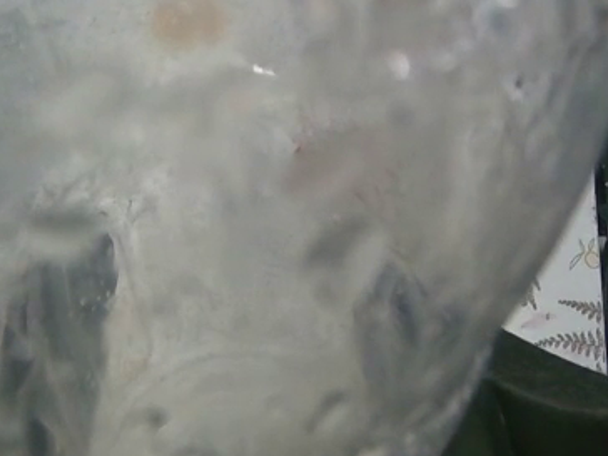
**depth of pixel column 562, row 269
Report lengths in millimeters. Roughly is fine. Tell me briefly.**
Close to 352 mm.

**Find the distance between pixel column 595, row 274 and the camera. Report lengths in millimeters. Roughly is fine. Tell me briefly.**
About 353 mm from the camera.

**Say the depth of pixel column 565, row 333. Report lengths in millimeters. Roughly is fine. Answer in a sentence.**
That's 341 mm.

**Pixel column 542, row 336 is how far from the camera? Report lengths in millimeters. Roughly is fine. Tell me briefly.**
Somewhere near 340 mm.

